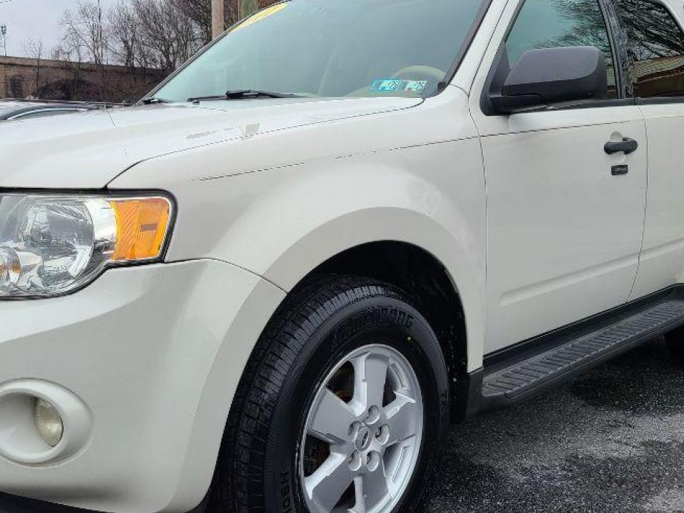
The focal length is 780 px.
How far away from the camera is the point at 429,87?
8.10 feet

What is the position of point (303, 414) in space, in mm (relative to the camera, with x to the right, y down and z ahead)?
(-93, 377, 1856)

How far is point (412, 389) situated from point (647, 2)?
243cm

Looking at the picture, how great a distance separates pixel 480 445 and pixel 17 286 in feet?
6.73

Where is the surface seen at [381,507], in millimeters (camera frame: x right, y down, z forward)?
(105, 682, 2136)

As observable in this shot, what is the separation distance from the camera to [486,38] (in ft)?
8.54

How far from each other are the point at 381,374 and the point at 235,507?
54cm

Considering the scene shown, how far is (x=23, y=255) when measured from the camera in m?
1.62

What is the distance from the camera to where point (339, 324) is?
1.90m

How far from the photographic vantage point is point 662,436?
3245 millimetres

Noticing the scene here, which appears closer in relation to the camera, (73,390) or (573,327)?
(73,390)

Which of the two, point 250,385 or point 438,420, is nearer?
point 250,385

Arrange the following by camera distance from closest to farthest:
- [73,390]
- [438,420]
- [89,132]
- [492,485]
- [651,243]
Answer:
[73,390]
[89,132]
[438,420]
[492,485]
[651,243]

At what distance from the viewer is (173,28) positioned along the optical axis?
51.3 m

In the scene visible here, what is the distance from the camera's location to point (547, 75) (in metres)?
2.37

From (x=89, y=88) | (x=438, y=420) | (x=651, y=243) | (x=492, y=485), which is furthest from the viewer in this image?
(x=89, y=88)

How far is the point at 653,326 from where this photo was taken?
3286 mm

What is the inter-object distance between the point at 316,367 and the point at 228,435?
264 millimetres

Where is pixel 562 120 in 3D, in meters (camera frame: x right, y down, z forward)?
(0.76, -0.47, 2.77)

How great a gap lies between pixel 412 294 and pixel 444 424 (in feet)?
1.28

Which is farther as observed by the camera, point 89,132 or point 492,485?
point 492,485

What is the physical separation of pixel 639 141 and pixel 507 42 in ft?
2.69

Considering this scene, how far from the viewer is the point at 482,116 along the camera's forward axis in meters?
2.46
